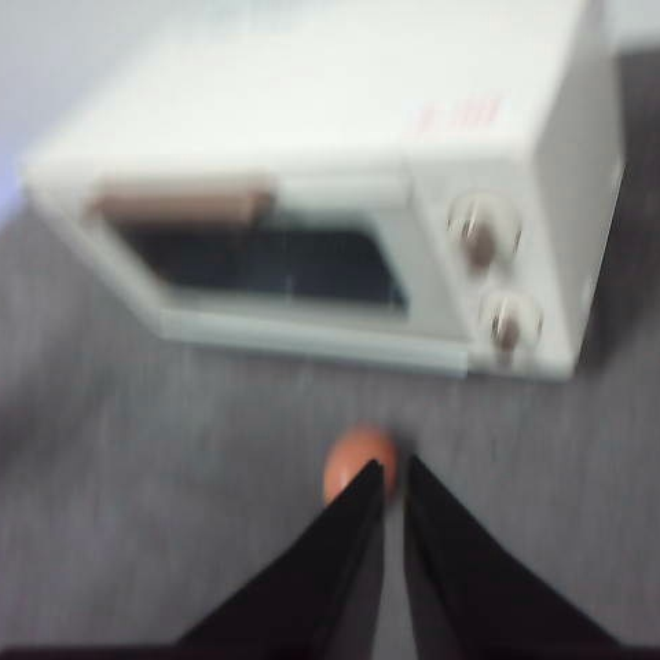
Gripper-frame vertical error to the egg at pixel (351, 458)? 14.4 cm down
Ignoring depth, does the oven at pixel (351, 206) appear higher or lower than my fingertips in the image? higher
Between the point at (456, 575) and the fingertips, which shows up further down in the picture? the point at (456, 575)
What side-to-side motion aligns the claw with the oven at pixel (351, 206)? 2.2 cm left
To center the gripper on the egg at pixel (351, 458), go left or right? left
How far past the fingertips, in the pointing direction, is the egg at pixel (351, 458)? about 22.7 cm
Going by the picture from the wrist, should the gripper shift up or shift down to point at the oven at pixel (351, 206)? up
